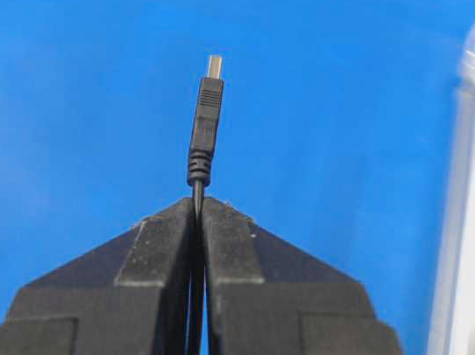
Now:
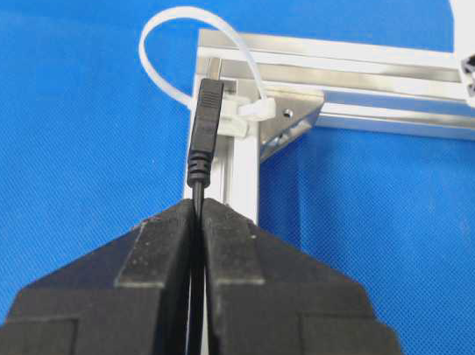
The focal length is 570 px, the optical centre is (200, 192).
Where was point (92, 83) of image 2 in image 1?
[366, 62]
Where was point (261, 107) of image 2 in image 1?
out of view
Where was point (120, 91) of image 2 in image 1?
[391, 73]
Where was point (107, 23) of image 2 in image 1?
[379, 11]
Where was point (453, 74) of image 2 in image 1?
out of view
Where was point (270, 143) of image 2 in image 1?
out of view
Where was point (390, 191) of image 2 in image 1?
out of view
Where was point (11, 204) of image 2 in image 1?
[296, 153]
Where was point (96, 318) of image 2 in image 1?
on the gripper
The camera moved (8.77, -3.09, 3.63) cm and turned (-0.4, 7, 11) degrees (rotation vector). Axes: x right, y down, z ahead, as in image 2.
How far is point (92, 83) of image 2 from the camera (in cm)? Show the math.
In image 1: (366, 62)
Lens distortion: small
With the camera's turn undone = (366, 62) rotated by (0.4, -7, -11) degrees = (266, 39)
Disparity in x = 266 - 92 = 174 px
Pixels from centre = 266 - 200 = 66 px
Depth = (focal length * move right - pixels from centre * move ahead) / disparity = (570 * 8.77 - 66 * 3.63) / 174 = (4998.9 - 239.58) / 174 = 4759.32 / 174 = 27.4 cm
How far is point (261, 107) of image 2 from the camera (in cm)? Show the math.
In image 1: out of view, so can't triangulate
Depth ~ 22.4 cm
